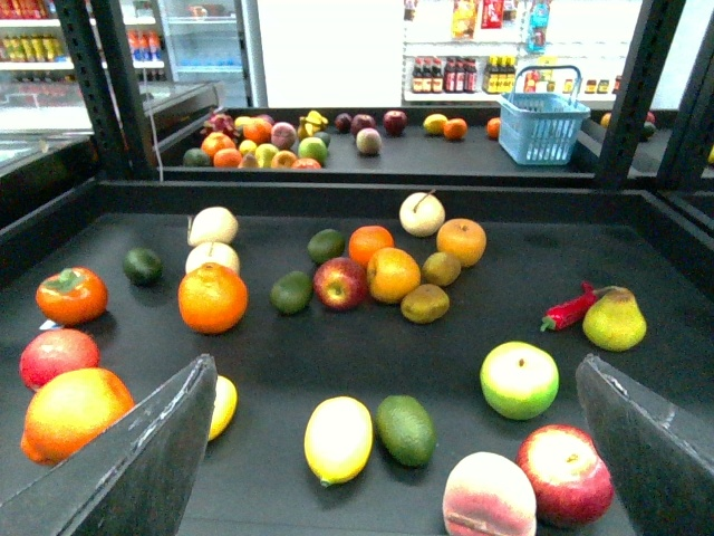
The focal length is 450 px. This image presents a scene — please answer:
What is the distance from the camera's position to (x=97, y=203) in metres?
1.04

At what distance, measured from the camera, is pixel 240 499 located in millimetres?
432

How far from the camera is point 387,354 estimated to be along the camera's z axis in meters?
0.62

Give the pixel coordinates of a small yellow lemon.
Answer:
[225,405]

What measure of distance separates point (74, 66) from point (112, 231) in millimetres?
446

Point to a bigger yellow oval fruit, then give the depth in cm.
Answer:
[337, 439], 43.9 cm

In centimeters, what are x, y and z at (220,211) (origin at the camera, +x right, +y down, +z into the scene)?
(-27.6, -12.5, 89.6)

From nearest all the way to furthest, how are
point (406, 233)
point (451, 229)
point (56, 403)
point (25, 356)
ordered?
point (56, 403)
point (25, 356)
point (451, 229)
point (406, 233)

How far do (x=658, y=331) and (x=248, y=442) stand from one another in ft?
1.94

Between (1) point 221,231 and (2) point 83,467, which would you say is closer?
(2) point 83,467

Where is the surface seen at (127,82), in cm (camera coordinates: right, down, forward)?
(-58.1, -48.6, 111.6)

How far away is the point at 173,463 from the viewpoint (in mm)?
81

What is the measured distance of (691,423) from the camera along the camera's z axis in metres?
0.08

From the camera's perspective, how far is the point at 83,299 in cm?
65.8

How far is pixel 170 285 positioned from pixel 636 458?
77.9 cm

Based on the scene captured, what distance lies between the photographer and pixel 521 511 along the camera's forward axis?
13.56 inches

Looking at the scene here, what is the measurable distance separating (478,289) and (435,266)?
8.3 cm

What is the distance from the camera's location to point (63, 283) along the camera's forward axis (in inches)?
25.79

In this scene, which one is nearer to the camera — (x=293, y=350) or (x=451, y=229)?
(x=293, y=350)
